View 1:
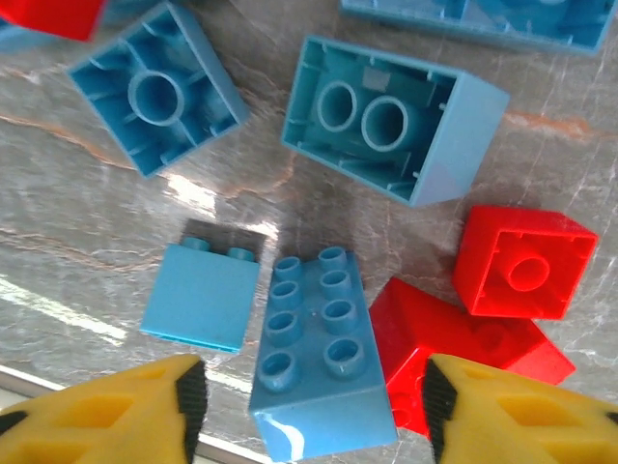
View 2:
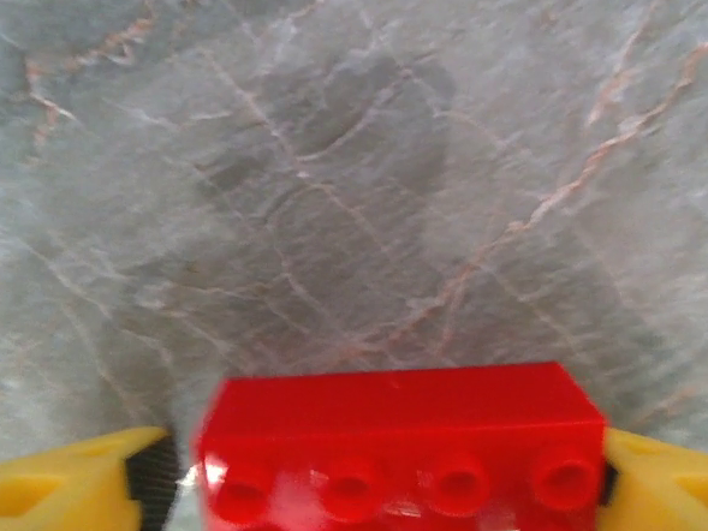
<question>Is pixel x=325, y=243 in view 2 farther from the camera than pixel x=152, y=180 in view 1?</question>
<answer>No</answer>
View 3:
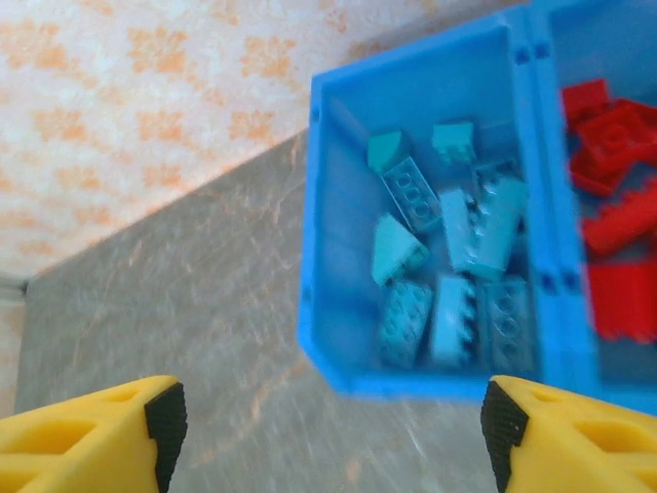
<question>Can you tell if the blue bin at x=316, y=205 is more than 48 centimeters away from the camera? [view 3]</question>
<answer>No</answer>
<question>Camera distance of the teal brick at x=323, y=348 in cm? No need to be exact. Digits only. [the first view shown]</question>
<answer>10</answer>
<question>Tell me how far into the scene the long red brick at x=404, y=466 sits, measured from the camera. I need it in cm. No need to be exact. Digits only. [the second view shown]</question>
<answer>7</answer>
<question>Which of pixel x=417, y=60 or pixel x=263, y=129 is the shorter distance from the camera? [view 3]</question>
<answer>pixel x=417, y=60</answer>
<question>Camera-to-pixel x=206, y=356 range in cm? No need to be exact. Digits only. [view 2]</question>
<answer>9</answer>
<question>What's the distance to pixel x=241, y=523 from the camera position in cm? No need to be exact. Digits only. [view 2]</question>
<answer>7</answer>
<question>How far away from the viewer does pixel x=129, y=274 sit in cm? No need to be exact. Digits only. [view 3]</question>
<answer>54</answer>
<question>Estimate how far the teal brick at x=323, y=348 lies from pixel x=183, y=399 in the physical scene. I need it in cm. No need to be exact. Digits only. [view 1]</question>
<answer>3</answer>
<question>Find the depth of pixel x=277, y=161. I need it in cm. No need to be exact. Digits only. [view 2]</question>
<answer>8</answer>
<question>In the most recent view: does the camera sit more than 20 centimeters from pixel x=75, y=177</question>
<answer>Yes</answer>
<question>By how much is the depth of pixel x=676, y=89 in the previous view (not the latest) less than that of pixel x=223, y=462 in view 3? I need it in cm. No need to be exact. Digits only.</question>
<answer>32</answer>
